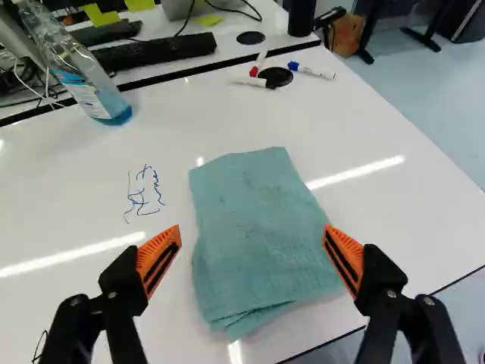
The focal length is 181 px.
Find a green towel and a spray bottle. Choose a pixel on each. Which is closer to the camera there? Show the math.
Green towel: pixel (254, 258), depth: about 22.4 cm
Spray bottle: pixel (99, 87), depth: about 33.1 cm
Compare the depths: 22.4 < 33.1
Closer to the camera: green towel
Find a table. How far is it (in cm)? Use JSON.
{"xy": [68, 189], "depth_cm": 31.9}
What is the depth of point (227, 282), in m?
0.212
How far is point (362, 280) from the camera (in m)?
0.114
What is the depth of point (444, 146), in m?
1.281
